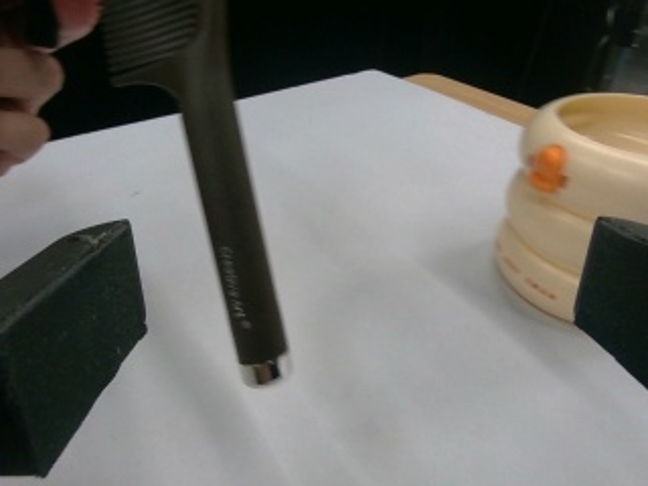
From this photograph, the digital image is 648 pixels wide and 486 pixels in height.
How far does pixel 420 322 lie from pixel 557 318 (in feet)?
0.25

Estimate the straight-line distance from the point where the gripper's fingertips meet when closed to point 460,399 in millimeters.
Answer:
126

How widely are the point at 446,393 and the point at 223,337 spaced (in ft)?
0.39

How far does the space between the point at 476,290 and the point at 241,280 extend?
6.75 inches

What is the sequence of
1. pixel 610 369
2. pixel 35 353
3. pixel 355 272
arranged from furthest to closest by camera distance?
pixel 355 272, pixel 610 369, pixel 35 353

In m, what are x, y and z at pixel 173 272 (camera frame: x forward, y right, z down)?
(0.281, -0.096, 0.019)

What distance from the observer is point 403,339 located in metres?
0.23

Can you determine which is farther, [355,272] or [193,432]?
[355,272]

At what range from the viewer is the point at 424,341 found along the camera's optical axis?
0.763ft

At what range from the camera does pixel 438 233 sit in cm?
30.7

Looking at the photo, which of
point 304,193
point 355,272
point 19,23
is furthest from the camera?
point 304,193

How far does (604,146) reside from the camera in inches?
7.41

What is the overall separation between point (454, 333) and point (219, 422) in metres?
0.13

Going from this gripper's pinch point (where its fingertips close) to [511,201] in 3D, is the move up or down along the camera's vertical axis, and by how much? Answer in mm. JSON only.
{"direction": "up", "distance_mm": 29}

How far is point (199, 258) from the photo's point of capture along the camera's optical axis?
291mm

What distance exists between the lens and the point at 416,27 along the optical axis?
980mm

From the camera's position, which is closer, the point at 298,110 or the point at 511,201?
the point at 511,201

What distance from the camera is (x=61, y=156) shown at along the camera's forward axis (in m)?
0.41

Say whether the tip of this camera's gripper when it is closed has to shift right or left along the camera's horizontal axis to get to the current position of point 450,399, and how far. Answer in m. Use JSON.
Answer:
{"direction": "right", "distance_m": 0.050}

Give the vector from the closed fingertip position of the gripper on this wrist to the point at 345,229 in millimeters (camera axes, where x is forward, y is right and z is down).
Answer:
(202, 6, -16)

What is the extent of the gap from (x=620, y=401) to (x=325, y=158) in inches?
11.23

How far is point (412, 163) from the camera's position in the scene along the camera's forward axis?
0.39 m

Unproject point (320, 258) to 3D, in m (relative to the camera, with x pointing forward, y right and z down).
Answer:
(0.289, -0.002, 0.010)

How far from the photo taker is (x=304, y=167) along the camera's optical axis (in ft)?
1.27

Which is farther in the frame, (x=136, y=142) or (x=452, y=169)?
(x=136, y=142)

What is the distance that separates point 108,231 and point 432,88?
1.959 feet

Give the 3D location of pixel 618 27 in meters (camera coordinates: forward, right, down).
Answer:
(1.277, 0.867, -0.635)
